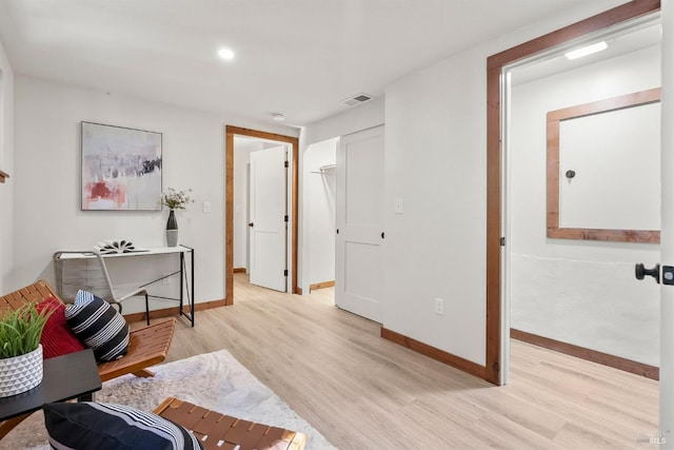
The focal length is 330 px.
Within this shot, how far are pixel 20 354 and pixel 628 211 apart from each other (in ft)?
11.6

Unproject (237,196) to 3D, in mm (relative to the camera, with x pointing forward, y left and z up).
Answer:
(6422, 1910, 546)

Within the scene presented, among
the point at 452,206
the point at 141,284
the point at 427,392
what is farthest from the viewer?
the point at 141,284

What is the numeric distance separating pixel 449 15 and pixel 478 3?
0.17 metres

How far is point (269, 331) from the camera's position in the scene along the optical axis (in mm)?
3180

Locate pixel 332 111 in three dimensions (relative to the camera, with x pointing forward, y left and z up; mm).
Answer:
(3836, 54, 1304)

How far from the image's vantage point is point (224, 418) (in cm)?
130

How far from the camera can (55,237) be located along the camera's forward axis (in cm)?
304

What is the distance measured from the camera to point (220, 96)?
3.35 meters

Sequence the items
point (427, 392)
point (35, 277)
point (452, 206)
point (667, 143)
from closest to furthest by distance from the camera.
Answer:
1. point (667, 143)
2. point (427, 392)
3. point (452, 206)
4. point (35, 277)

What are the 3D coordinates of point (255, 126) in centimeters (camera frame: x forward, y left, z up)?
(422, 103, 124)

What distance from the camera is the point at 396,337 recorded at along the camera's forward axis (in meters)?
2.94

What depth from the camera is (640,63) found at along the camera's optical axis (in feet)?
7.86

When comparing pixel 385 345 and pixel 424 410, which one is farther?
pixel 385 345

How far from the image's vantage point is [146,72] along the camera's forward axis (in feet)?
9.11

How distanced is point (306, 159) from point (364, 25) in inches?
101

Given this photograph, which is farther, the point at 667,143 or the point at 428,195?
the point at 428,195

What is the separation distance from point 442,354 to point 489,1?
2.33m

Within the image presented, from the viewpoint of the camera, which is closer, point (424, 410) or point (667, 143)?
point (667, 143)

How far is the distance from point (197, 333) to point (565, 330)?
3193mm

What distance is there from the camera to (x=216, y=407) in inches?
75.6

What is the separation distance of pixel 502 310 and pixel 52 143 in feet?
13.0

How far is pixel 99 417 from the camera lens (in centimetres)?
63
